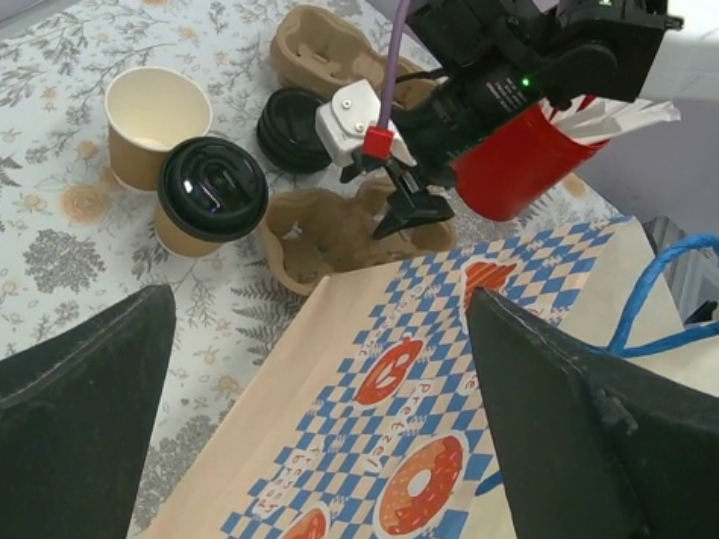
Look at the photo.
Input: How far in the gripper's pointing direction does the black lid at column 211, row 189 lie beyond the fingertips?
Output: 233 mm
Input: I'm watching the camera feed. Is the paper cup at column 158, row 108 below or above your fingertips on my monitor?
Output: Above
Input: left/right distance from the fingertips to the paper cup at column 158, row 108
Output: Left: 146 mm
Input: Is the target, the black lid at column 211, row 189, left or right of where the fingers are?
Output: Left
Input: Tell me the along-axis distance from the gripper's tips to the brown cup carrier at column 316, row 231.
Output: 298 mm
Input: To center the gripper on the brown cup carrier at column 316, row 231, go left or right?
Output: Left
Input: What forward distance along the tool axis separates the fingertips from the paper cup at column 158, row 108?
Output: 325 mm
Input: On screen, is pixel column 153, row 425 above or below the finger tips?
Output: Below
